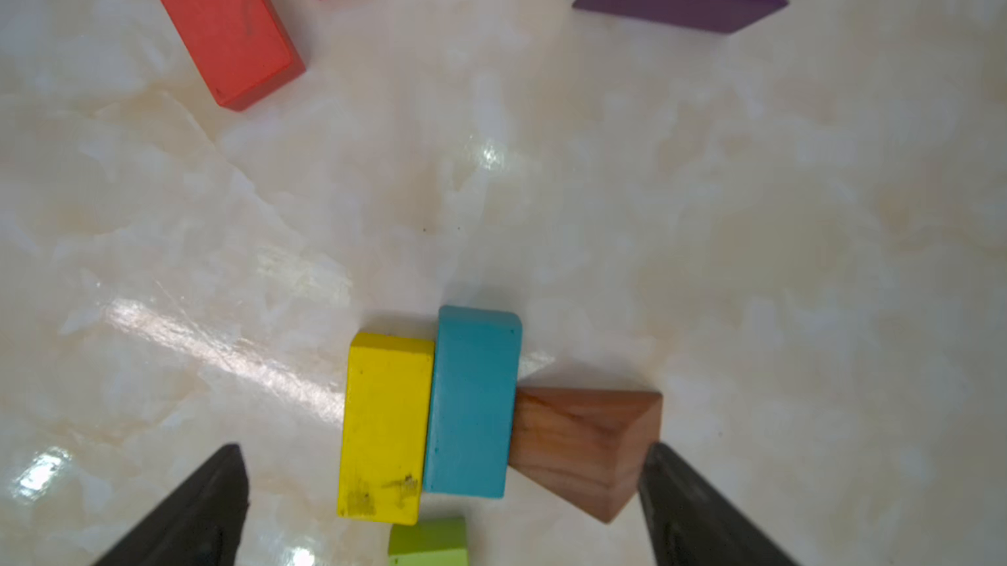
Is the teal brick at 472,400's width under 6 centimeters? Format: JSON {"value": true}
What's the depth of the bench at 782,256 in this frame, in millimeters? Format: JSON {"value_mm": 171}
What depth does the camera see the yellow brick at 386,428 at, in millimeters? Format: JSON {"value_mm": 161}
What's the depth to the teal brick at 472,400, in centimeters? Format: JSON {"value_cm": 16.0}
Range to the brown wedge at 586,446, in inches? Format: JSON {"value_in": 6.3}
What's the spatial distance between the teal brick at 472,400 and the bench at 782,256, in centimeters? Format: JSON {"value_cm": 13.1}
